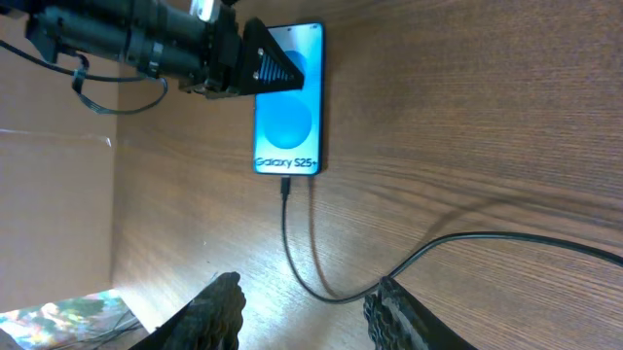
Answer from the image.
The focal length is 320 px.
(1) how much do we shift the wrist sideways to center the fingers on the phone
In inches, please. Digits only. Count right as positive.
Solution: -0.9
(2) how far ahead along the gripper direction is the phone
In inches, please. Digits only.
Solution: 10.6
